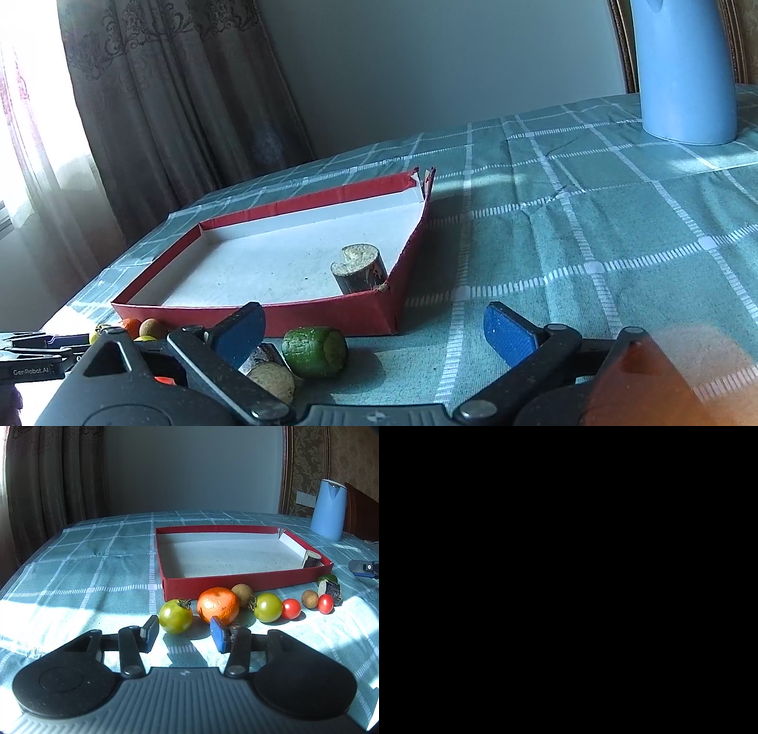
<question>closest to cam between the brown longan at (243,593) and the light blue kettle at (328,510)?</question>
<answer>The brown longan.</answer>
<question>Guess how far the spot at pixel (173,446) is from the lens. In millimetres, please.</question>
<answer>937 mm.</answer>
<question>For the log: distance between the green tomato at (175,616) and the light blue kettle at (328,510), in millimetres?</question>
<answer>690 mm.</answer>
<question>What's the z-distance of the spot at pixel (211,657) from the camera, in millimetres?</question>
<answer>145 mm.</answer>
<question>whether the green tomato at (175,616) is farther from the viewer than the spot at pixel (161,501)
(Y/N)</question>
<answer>N.</answer>
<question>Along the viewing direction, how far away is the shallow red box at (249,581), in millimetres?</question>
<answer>208 mm.</answer>
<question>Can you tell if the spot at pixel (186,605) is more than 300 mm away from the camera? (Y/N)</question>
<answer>N.</answer>
